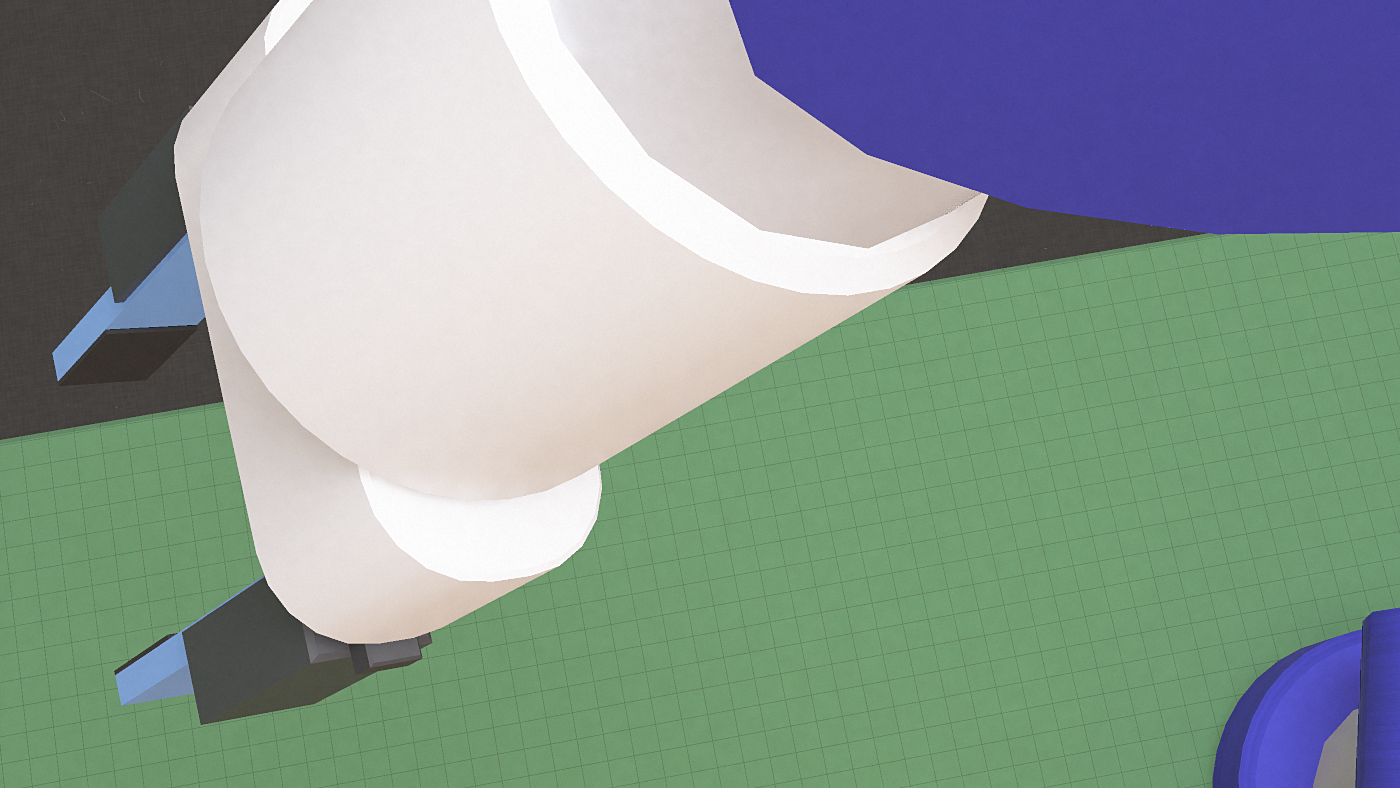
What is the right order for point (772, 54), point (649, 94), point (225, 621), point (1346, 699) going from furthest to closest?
point (1346, 699), point (225, 621), point (649, 94), point (772, 54)

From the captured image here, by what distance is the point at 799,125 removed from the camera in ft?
0.59

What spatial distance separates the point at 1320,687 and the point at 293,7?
1.451 ft

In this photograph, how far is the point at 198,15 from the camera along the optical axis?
1.60m

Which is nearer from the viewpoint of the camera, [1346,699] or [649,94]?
[649,94]

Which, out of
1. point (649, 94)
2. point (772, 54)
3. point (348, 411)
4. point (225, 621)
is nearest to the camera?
point (772, 54)

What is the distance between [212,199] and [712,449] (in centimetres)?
41.4

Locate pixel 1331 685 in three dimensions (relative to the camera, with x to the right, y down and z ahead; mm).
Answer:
(196, 90, 604)

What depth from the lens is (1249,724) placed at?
1.985 feet

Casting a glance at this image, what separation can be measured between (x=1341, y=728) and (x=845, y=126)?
48.3 cm

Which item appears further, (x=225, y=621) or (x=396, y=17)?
(x=225, y=621)

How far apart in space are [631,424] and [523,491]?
0.090 ft

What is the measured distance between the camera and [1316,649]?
2.002 ft

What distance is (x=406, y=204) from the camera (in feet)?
0.68

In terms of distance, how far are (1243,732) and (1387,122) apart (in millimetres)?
486

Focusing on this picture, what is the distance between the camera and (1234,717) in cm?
62.6

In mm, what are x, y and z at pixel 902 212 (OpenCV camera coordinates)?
(20, -18, 194)

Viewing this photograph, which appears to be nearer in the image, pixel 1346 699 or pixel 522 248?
pixel 522 248

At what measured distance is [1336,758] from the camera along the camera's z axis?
0.58m

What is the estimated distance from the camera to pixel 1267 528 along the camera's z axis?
651 millimetres

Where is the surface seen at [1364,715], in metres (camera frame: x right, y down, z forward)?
(0.185, 0.089, 0.541)

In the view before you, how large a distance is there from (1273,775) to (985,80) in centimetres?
48.9

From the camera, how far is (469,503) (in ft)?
0.84
